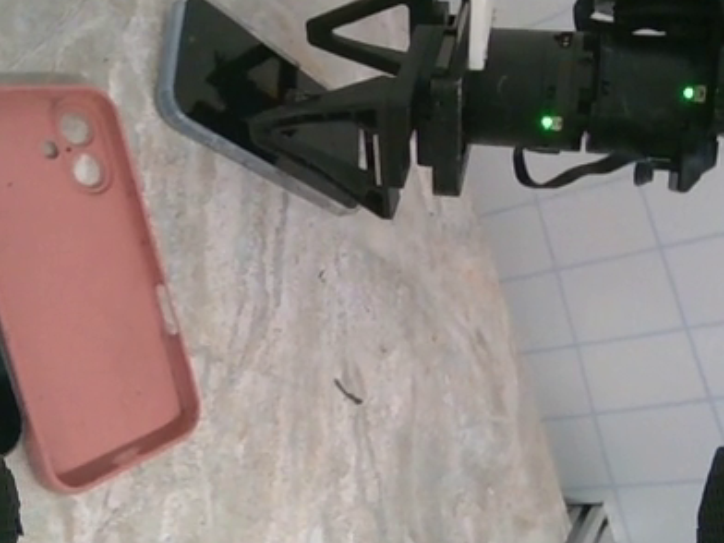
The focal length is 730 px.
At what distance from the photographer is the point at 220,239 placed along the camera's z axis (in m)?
0.35

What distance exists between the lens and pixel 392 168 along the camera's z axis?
315 mm

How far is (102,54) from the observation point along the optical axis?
0.31m

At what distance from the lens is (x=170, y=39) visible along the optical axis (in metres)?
0.34

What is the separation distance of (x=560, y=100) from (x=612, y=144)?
0.104 ft

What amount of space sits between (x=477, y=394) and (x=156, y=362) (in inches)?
11.33

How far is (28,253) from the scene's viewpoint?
26.3 centimetres

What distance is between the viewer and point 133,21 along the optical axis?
1.089 feet

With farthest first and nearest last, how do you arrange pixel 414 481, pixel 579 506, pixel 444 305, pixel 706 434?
pixel 579 506 > pixel 706 434 > pixel 444 305 > pixel 414 481

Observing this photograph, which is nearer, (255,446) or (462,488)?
(255,446)

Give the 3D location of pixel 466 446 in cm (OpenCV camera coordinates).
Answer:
(7.1, 11.9, 50.0)

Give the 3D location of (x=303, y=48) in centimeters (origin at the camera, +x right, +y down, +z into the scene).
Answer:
(-3.6, -13.7, 44.0)

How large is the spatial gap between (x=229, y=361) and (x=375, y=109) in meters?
0.13

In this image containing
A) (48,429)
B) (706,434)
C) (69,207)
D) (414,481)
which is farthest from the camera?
(706,434)

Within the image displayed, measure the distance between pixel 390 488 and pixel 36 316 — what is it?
0.771 feet

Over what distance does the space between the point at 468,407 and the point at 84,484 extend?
0.31 m

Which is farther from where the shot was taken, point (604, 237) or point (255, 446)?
point (604, 237)

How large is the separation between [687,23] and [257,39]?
212 millimetres

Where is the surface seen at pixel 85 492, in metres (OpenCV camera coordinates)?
(-0.102, 0.081, 0.267)

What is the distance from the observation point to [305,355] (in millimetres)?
383

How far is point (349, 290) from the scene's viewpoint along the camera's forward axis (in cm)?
42.8

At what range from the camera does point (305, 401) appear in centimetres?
37.6
